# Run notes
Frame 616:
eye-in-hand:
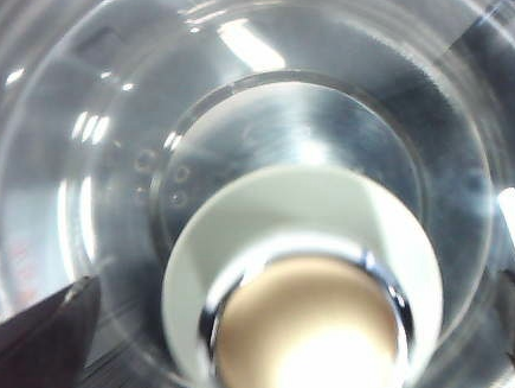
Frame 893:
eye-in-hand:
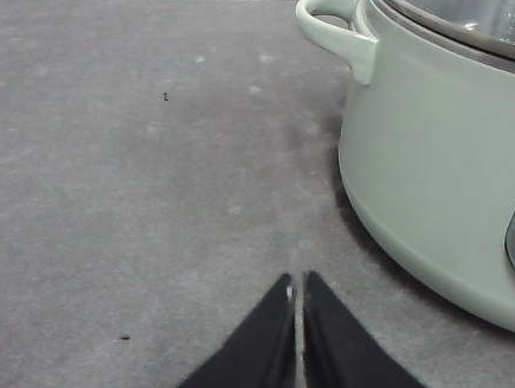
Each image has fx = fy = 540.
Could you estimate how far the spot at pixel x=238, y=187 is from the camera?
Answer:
35.9 cm.
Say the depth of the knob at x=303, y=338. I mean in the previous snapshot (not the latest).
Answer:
11.0 cm.
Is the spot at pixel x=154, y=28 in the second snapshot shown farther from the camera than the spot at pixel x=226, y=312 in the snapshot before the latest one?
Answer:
Yes.
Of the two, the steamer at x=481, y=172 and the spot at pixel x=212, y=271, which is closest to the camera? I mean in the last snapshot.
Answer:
The steamer at x=481, y=172.
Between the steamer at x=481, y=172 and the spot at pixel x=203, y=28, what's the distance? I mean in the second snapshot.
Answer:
45.9 cm.
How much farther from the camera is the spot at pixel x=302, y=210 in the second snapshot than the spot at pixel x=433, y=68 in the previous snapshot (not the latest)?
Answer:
10.5 cm.
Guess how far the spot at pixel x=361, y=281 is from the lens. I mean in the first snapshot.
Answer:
10.9 cm.
